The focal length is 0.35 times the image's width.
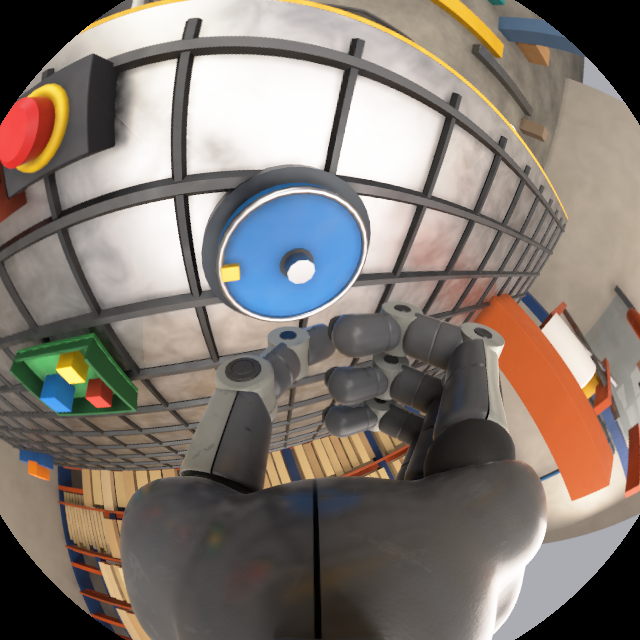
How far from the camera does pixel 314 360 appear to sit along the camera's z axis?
0.140 metres

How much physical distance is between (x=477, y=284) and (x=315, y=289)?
0.483m

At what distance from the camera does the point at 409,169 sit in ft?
0.698

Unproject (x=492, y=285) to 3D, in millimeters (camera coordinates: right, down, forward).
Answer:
(499, -100, 515)

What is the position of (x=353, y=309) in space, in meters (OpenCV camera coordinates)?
(0.055, -0.017, 0.368)

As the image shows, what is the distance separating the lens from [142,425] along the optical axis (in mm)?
400

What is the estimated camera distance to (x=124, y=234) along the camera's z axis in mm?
150

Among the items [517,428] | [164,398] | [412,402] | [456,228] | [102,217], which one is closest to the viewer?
[412,402]

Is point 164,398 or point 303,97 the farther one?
point 164,398

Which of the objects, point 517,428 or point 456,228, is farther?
point 517,428

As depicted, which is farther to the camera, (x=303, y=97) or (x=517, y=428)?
(x=517, y=428)

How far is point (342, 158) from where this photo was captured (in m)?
0.185

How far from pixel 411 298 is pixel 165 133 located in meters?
0.443

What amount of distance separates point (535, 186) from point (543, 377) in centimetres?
53.9

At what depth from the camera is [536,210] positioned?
357mm

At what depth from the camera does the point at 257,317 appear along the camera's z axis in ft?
0.816

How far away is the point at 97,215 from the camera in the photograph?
116mm

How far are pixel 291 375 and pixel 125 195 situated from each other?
7.92 inches

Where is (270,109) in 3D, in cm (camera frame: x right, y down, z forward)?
(-4.2, -17.8, 12.8)

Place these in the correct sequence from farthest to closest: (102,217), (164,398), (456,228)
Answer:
(164,398), (456,228), (102,217)

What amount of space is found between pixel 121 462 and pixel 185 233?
1.069m

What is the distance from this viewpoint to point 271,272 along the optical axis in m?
0.219

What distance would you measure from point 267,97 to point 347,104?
70 mm
